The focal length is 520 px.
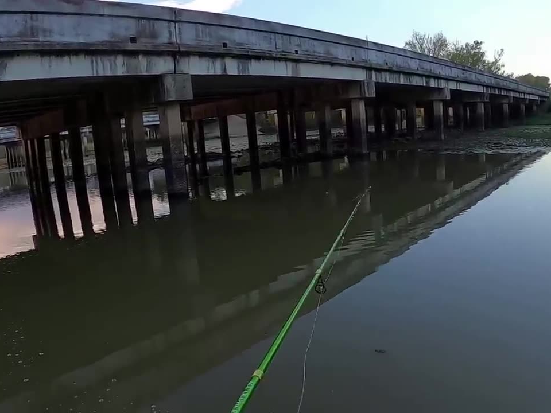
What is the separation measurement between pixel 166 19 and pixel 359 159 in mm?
11847

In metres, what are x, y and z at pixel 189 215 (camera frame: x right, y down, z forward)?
(-2.08, 0.22, 12.57)

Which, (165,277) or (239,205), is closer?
(165,277)

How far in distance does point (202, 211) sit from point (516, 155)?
47.4 feet

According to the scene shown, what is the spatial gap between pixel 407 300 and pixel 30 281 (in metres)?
5.62

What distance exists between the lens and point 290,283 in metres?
6.53

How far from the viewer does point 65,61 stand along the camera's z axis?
1127cm

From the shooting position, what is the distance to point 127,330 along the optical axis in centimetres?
543

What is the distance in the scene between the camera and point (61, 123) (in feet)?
72.6

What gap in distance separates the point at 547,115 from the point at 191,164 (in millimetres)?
47532

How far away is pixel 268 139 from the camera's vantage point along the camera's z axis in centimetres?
6341

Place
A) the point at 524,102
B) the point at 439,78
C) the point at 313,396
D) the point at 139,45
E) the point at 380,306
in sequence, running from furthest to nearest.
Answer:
the point at 524,102, the point at 439,78, the point at 139,45, the point at 380,306, the point at 313,396

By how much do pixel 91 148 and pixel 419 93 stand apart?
154ft

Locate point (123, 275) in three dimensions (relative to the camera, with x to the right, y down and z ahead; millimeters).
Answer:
(-2258, 1017, 7715)

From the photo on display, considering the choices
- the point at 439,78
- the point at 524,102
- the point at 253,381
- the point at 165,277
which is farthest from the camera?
the point at 524,102

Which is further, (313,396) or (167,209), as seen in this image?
(167,209)

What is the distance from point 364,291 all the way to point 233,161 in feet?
85.7

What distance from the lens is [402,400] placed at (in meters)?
3.61

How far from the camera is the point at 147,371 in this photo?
448 centimetres

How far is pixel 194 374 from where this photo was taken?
171 inches

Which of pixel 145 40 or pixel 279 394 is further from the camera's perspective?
pixel 145 40

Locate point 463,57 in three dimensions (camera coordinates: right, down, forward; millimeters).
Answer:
(27918, -22200, 76051)

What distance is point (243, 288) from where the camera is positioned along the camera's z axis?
257 inches
